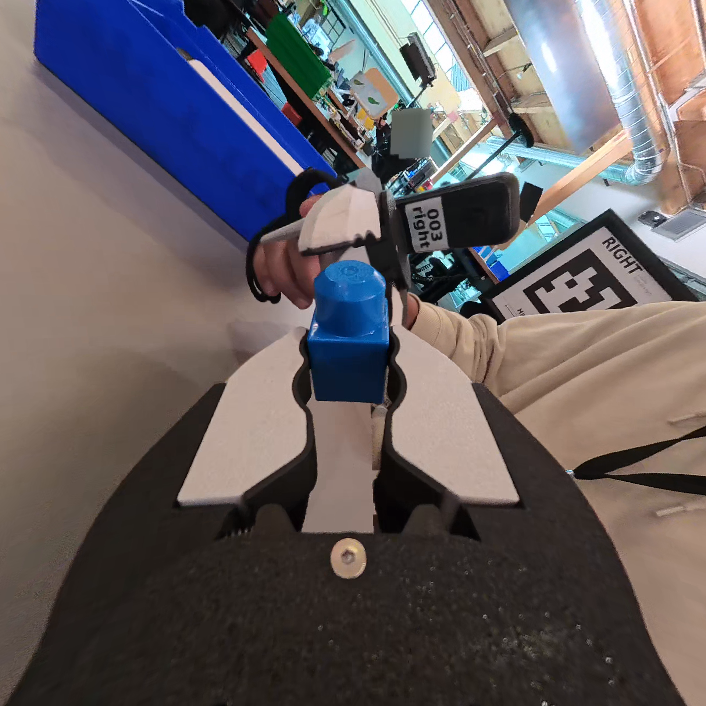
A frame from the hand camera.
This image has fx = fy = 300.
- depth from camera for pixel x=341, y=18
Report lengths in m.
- 4.797 metres
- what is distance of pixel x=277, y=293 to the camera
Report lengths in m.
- 0.245 metres
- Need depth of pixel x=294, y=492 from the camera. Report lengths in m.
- 0.071 metres
